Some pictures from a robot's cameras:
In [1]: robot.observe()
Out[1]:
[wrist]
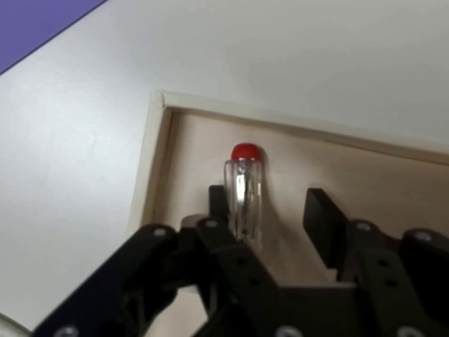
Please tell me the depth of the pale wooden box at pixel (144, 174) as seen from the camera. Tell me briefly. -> About 17.9 centimeters from the camera.
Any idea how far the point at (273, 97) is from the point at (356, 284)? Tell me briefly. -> Looks like 11.2 centimeters.
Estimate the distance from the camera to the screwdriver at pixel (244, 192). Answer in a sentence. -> I'd say 18.1 centimeters.
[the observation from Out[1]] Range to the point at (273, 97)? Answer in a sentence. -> I'd estimate 18.6 centimeters.
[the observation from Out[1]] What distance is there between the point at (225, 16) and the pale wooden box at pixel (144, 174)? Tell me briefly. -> About 9.4 centimeters, straight-line.
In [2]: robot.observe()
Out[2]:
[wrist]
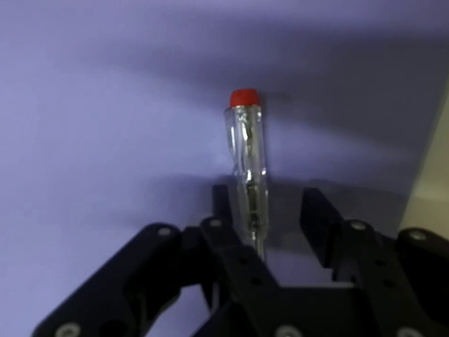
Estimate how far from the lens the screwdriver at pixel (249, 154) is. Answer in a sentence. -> The depth is 17.8 centimeters.
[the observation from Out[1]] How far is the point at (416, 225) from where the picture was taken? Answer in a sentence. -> I'd say 19.4 centimeters.
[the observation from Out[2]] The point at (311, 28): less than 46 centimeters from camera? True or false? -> true
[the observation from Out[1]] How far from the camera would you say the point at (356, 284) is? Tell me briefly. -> Roughly 10.0 centimeters.
